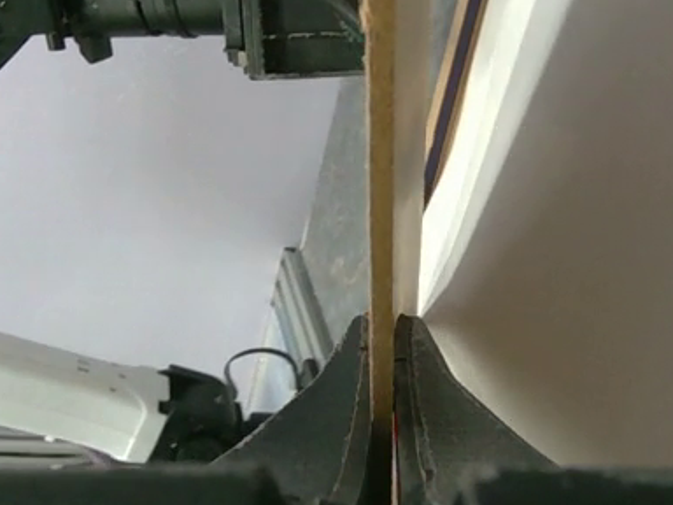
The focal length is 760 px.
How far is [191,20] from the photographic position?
45.5cm

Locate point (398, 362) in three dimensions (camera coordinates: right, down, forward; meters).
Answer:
(0.009, 0.016, 0.113)

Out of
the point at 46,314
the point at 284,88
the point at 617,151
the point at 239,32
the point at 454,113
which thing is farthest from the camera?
the point at 46,314

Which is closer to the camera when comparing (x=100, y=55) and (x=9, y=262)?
(x=100, y=55)

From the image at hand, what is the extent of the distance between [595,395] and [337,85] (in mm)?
592

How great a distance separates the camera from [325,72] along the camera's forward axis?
43.7cm

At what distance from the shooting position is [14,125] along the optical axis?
79.6 centimetres

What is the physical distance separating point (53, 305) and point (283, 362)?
27.6 cm

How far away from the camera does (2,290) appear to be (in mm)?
872

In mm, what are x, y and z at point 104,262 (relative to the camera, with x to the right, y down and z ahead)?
(-261, 11, 881)

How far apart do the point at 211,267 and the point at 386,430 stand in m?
0.832

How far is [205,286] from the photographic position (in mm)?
921

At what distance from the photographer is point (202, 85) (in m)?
0.816

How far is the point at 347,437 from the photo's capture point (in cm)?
8.6

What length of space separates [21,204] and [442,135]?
0.526m

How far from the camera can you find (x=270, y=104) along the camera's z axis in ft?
2.748

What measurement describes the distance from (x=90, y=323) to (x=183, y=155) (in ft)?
0.768

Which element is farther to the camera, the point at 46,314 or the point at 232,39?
the point at 46,314

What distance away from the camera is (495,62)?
0.437 meters

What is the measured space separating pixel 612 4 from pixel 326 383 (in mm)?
291

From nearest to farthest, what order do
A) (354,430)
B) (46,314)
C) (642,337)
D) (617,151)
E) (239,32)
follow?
1. (354,430)
2. (642,337)
3. (617,151)
4. (239,32)
5. (46,314)

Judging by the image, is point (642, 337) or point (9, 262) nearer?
point (642, 337)

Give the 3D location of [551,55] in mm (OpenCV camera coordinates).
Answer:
(110, -101, 379)
